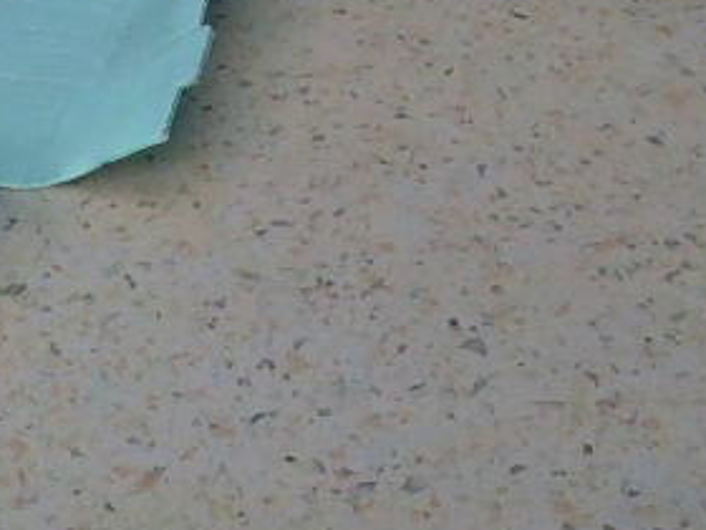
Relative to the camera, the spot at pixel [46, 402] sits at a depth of 19.8 centimeters.
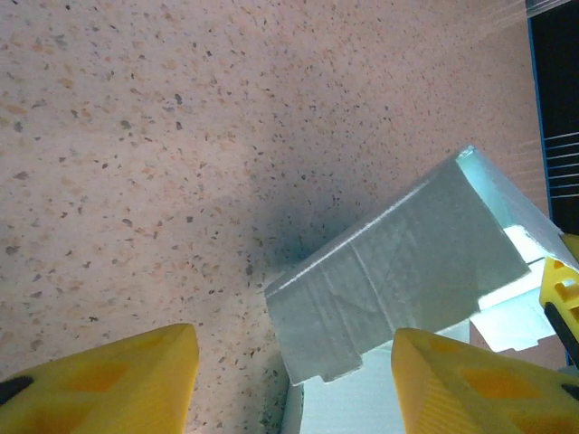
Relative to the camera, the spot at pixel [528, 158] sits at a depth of 53.9 centimeters.
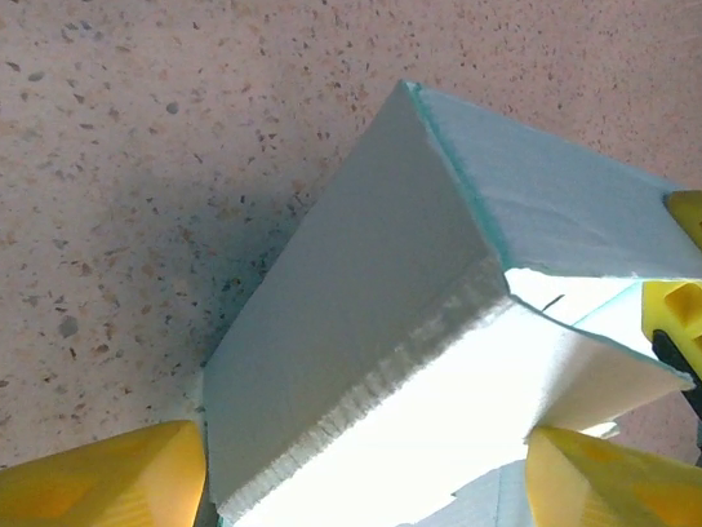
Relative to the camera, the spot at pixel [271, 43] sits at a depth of 15.6 centimeters.
